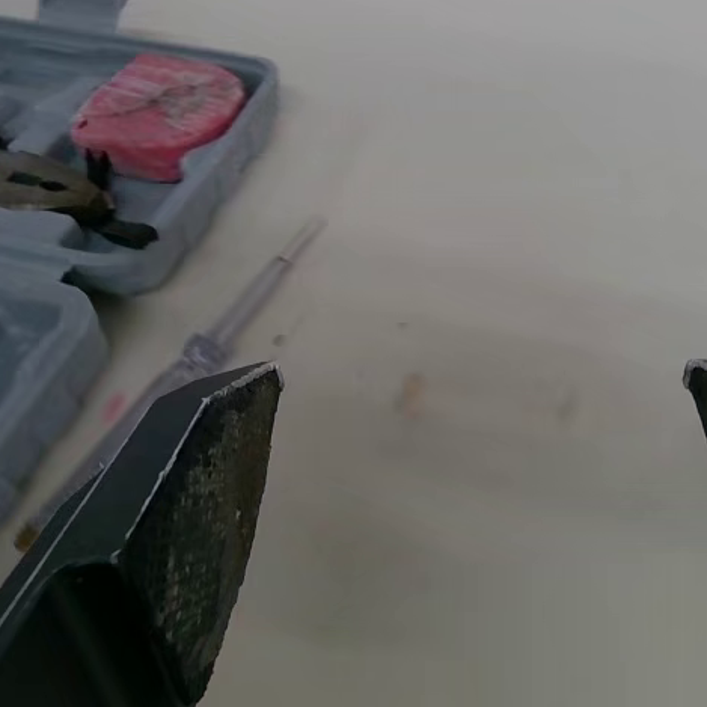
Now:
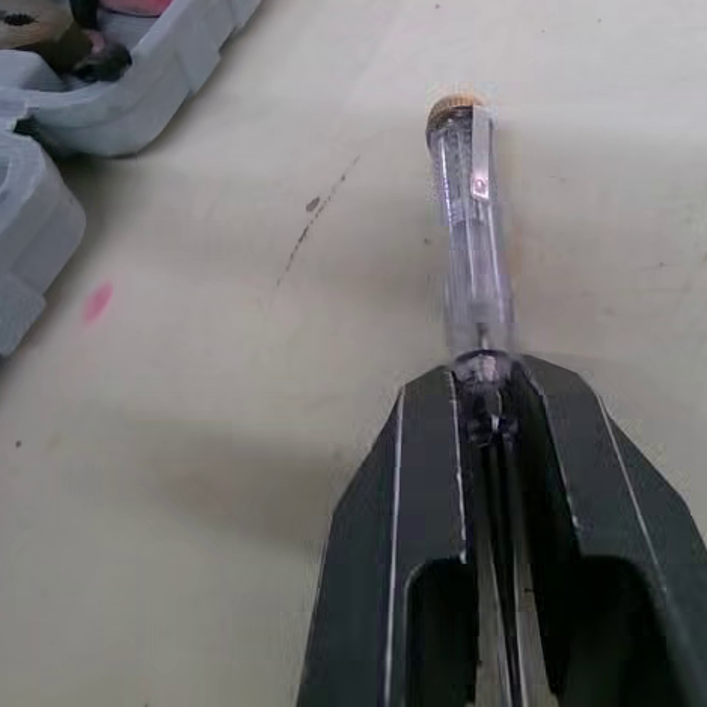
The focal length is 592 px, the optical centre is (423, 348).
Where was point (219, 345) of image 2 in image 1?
hidden
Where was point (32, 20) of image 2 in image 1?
[65, 187]
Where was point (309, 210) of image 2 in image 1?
[276, 344]
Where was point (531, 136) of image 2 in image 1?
[429, 299]
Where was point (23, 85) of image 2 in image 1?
[62, 241]
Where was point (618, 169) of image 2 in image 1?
[485, 326]
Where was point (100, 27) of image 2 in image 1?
[108, 187]
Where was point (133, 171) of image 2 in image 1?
[138, 304]
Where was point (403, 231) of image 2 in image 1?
[341, 363]
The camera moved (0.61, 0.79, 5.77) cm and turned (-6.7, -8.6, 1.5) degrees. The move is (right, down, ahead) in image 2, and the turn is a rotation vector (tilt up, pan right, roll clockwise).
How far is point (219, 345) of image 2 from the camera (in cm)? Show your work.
Match in image 1: hidden, so can't triangulate
Estimated depth ≈ 11.2 cm
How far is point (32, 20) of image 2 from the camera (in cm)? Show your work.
Match in image 1: (65, 187)
Lens distortion: small
Without the rotation = (65, 187) rotated by (6.7, 8.6, -1.5) degrees = (162, 133)
Parallax in x = 162 - 32 = 130 px
Pixels from centre = 162 - 423 = -261 px
Depth = (focal length × move right - pixels from centre × move ahead) / parallax = (592 × 0.61 - (-261) × 5.77) / 130 = (361.12 - (-1505.97)) / 130 = 1867.09 / 130 = 14.4 cm
